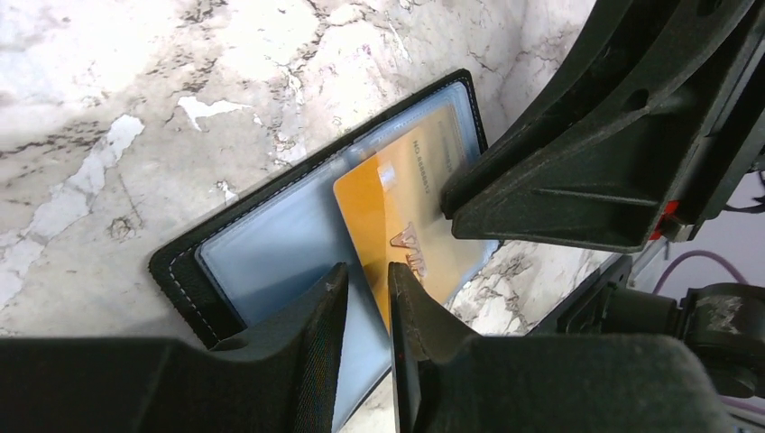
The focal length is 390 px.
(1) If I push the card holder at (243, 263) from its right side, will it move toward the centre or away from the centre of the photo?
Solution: away from the centre
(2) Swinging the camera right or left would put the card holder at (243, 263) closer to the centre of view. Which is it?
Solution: left
